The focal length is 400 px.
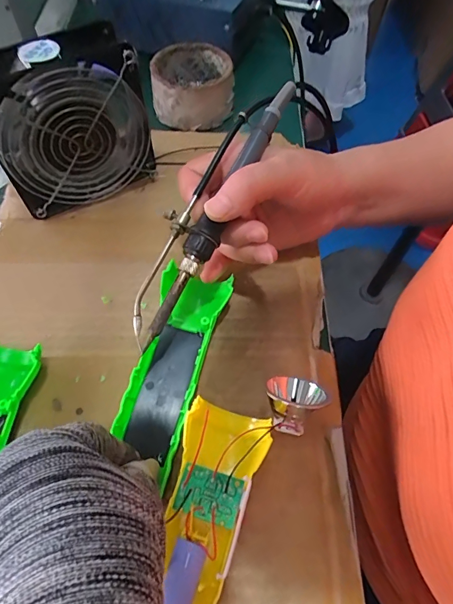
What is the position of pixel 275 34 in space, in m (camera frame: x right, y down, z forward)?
(0.061, -0.333, 0.498)

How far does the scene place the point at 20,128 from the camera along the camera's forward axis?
28.3 cm

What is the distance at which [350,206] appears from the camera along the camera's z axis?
1.026ft

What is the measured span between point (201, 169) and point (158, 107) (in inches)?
7.04

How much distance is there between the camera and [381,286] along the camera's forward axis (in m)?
1.090

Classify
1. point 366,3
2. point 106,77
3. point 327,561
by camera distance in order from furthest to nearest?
point 366,3
point 106,77
point 327,561

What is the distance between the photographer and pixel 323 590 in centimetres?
22.4

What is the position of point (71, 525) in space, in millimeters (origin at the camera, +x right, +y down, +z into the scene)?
(-53, 76, 136)

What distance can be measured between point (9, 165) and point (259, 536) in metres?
0.309

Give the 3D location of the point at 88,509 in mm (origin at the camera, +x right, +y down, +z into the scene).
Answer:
(-49, 74, 142)

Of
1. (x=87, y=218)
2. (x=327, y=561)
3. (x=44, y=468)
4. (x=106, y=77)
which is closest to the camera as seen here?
(x=44, y=468)

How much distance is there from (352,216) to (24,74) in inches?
10.05

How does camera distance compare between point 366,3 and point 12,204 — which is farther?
point 366,3

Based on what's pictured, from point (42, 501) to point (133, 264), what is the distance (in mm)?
219

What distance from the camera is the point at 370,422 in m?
0.307

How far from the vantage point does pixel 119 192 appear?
0.365 meters

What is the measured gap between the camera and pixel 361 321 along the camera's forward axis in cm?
116.4

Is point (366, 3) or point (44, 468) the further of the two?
point (366, 3)

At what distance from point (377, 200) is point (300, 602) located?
0.284 m

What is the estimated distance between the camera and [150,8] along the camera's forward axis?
0.446 m

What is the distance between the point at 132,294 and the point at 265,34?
1.280 ft

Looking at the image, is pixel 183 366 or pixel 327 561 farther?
pixel 183 366

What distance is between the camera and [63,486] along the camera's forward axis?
0.147 m
